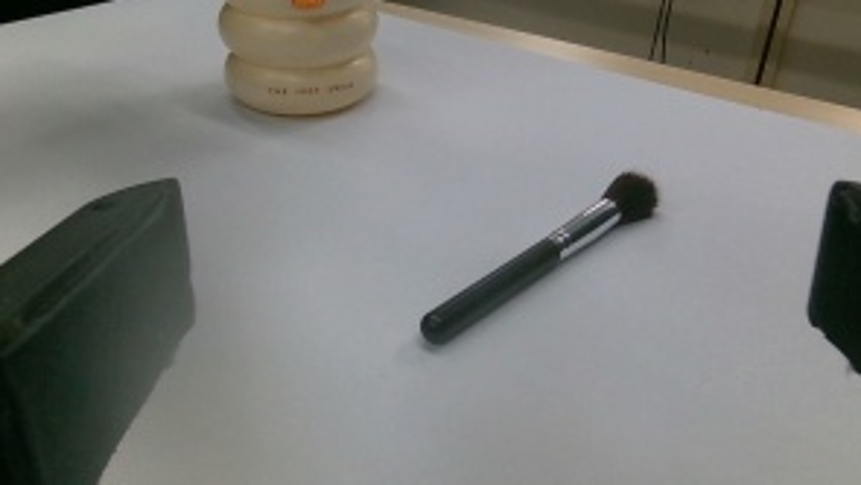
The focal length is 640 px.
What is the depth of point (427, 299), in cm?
25.9
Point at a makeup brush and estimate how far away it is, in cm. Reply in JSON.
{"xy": [626, 205], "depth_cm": 30.8}
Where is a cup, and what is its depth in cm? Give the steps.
Location: (299, 18)
Opposite edges: (220, 24), (377, 24)
Span in pixels = 377 - 220 = 157 px
True span ≈ 9.7 cm
Depth = focal length × true span / span in pixels = 640 × 9.7 / 157 = 39.5 cm
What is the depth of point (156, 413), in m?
0.207
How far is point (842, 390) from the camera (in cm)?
22.2
